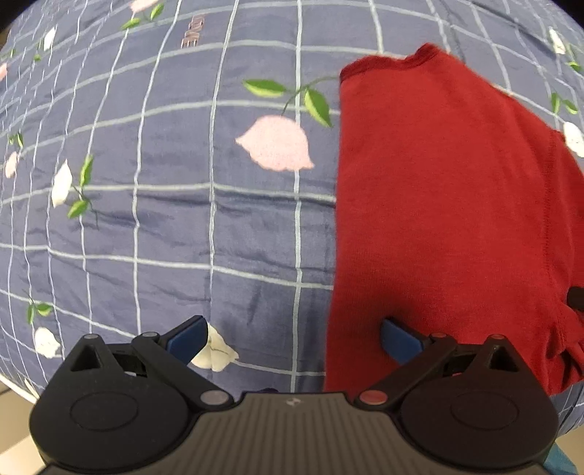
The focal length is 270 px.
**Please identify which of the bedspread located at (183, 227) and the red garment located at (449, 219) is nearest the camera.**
the red garment

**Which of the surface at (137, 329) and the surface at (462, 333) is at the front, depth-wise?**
the surface at (462, 333)

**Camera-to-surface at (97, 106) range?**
194 millimetres

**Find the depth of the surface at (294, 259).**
188 millimetres

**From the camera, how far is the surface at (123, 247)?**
197 millimetres

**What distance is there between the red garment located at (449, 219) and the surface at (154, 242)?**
218 millimetres

